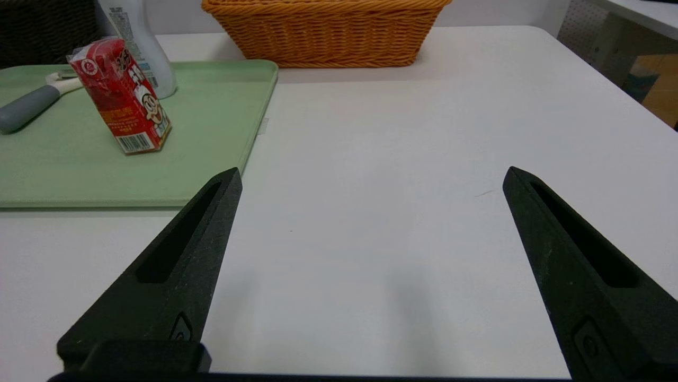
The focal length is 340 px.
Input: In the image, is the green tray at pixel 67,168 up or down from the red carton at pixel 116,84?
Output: Down.
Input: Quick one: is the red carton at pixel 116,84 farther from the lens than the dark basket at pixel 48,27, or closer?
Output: Closer.
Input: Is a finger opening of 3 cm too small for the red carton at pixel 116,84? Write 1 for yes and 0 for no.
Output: 1
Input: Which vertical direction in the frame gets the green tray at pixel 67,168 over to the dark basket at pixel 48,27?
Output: Up.
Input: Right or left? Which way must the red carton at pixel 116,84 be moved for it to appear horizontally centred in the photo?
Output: Right.
